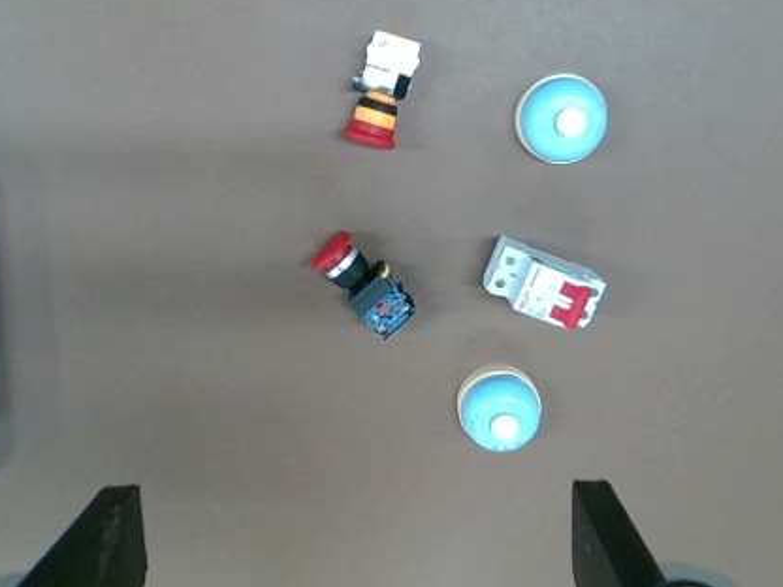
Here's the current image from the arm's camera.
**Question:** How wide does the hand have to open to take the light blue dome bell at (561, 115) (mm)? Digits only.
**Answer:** 61

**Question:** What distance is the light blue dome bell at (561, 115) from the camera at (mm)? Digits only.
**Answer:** 490

